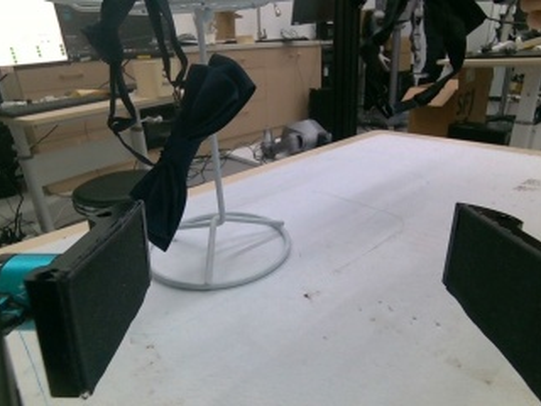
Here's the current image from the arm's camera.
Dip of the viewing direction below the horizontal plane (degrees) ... 23 deg
